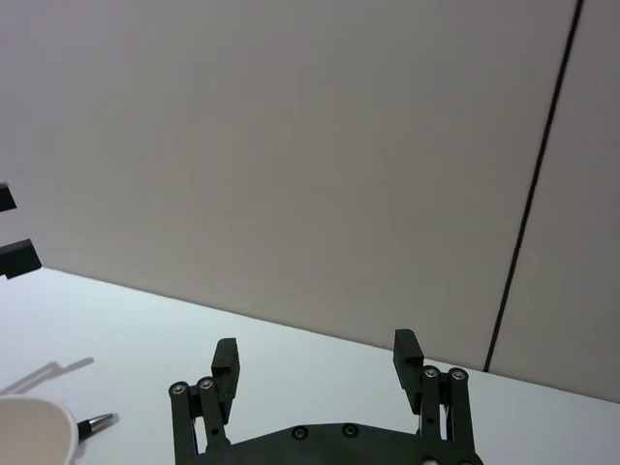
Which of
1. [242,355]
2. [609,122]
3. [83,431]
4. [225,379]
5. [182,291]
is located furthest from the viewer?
[182,291]

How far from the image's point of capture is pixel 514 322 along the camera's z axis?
32.8 centimetres

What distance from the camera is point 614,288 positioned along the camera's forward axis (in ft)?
0.94

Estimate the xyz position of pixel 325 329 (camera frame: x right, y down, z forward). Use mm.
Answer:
(19, 104, 410)

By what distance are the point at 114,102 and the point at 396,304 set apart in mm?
357

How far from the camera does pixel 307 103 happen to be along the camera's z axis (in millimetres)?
321

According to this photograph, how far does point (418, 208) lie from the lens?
12.62 inches

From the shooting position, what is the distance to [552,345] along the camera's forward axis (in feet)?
1.06

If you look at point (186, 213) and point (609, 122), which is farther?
point (186, 213)

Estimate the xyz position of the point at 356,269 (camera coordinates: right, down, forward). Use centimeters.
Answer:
(4.6, 3.6, 36.8)

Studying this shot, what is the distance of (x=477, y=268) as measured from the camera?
321 mm

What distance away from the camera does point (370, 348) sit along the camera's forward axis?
38.5 centimetres

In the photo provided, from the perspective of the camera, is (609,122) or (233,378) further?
(609,122)

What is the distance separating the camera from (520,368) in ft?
1.13

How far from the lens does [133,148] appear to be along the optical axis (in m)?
0.41

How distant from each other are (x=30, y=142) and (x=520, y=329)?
1.917 ft

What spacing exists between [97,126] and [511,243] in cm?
43.4

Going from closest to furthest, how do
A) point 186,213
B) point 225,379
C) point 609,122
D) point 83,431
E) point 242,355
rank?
point 225,379, point 609,122, point 83,431, point 242,355, point 186,213

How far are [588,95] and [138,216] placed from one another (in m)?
0.44

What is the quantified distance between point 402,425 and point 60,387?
0.30 m

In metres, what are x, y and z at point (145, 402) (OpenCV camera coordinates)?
(-0.139, 0.145, 0.324)

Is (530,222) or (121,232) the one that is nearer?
(530,222)

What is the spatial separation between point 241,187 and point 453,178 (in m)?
0.20
